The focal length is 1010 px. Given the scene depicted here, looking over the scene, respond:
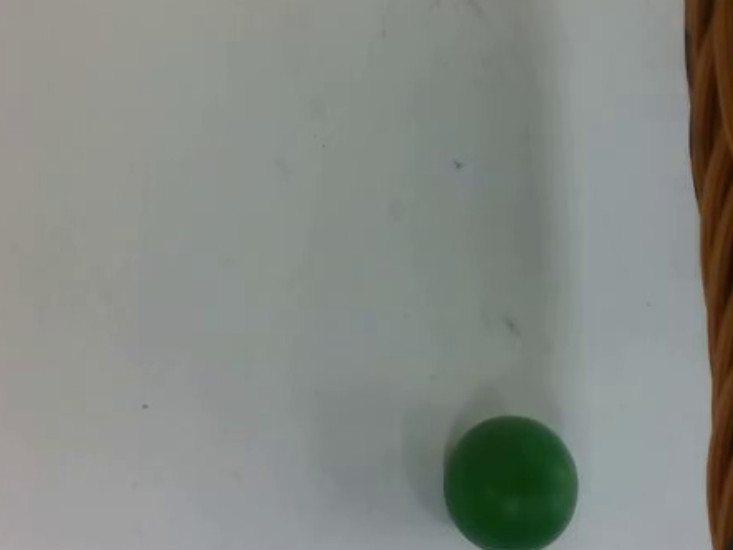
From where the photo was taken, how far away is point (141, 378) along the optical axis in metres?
0.30

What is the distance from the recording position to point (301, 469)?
0.32 metres

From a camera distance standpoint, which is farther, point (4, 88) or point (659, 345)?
point (659, 345)

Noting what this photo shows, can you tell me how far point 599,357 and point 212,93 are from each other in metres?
0.16

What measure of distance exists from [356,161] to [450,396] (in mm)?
85

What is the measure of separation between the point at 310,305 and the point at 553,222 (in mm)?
99

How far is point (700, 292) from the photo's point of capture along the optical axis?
0.38m

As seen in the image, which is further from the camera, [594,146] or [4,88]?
[594,146]

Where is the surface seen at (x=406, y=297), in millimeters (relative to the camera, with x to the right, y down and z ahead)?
(13, 7, 339)

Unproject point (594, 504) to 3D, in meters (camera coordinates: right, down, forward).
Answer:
(0.081, 0.082, 0.355)

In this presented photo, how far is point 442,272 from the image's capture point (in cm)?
34.6

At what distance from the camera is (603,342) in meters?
0.37

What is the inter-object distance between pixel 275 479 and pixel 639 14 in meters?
0.23

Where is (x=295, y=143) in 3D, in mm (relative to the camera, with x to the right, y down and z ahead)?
(-23, -42, 333)

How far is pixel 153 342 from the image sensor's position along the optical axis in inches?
12.01

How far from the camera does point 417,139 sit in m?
0.35

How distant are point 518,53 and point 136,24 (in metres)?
0.14

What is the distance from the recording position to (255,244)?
1.058ft

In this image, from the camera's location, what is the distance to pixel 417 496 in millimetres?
330
